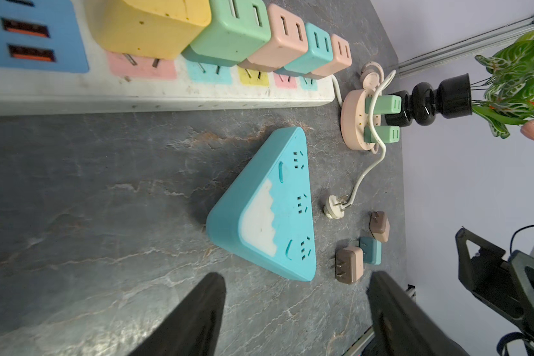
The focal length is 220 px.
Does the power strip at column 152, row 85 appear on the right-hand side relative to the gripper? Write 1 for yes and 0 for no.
0
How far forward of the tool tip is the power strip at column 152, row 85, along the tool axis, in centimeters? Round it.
Estimated 7 cm.
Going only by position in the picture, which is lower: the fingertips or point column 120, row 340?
In the picture, point column 120, row 340 appears lower than the fingertips.
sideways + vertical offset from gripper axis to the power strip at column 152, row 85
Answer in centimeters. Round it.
You'd move 8 cm left and 7 cm up.
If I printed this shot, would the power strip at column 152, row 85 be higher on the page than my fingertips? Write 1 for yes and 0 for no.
1.
